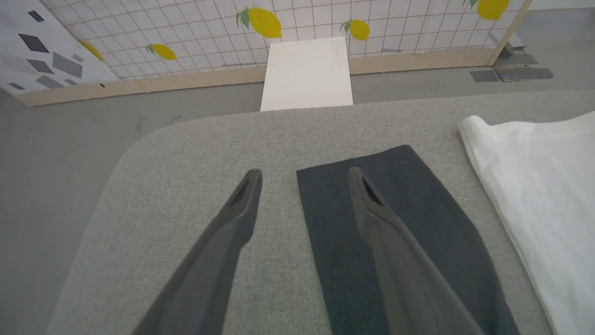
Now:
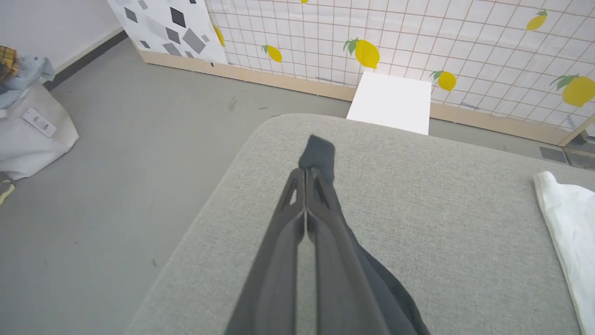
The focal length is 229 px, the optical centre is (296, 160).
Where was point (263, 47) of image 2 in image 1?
[148, 48]
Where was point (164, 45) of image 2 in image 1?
[38, 81]
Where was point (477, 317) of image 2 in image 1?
out of view
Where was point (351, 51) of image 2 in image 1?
[247, 24]
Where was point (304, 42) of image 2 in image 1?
[190, 28]
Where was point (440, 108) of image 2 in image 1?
[362, 61]
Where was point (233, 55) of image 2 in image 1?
[120, 67]
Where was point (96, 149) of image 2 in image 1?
[0, 229]
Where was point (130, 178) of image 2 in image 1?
[45, 251]
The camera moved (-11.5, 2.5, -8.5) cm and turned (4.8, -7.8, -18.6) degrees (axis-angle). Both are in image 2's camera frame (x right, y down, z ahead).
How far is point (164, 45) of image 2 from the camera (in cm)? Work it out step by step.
Same point in image 1: (38, 81)
Lens distortion: too large to triangulate
Depth by eye ≈ 105.8 cm
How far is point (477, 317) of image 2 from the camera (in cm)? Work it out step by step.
Same point in image 1: out of view, so can't triangulate
Depth by eye ≈ 19.2 cm
